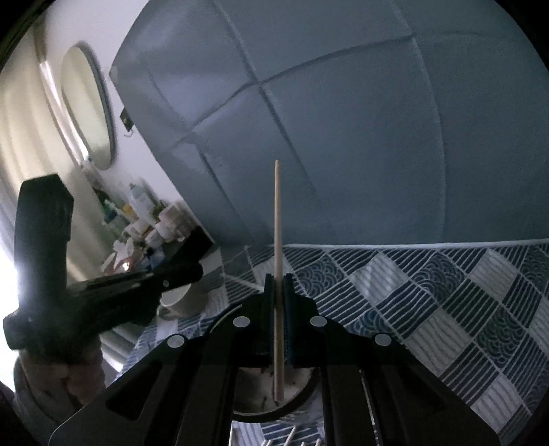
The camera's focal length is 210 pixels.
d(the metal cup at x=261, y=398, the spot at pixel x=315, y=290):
20.0 cm
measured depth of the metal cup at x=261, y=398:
19.3 cm
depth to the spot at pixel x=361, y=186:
28.3 cm
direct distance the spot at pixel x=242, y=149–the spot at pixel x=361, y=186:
20.1 cm
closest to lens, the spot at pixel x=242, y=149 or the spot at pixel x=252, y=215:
the spot at pixel x=242, y=149
